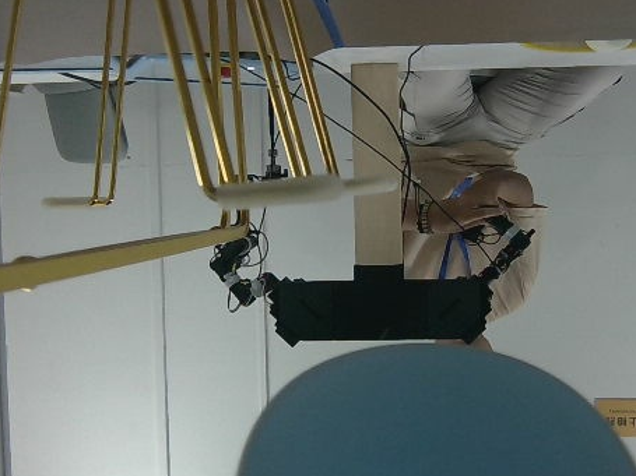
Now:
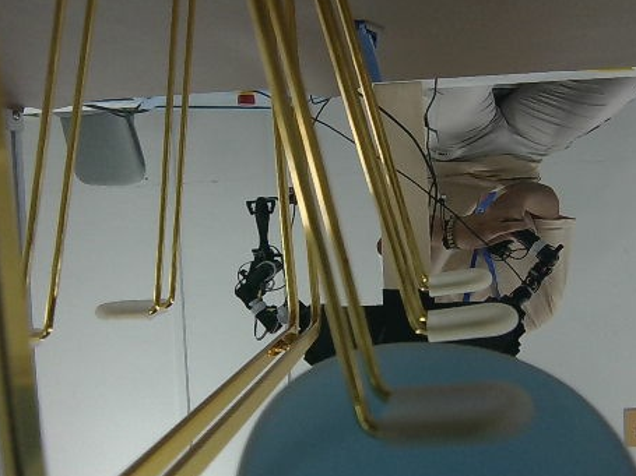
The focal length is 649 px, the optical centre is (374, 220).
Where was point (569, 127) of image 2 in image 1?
[545, 116]
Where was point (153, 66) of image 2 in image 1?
[117, 17]
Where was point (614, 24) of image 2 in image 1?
out of view
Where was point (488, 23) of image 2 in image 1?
out of view
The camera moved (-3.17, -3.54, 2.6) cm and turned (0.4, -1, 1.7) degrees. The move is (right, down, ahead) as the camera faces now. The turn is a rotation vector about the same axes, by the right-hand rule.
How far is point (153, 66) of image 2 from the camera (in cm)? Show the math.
In image 1: (117, 17)
Lens distortion: small
With the camera's turn undone = (117, 17) rotated by (-0.4, 1, -1.7) degrees = (125, 31)
Shift in y = 31 - 66 = -35 px
Pixels from centre = 31 - 220 = -189 px
Depth = (focal length · move down - pixels from centre · move ahead) / shift = (649 · (-3.54) - (-189) · 2.6) / (-35) = (-2297.46 - (-491.4)) / (-35) = -1806.06 / (-35) = 51.6 cm
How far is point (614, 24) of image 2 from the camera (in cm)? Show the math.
In image 1: out of view, so can't triangulate
Estimated depth ≈ 46.1 cm
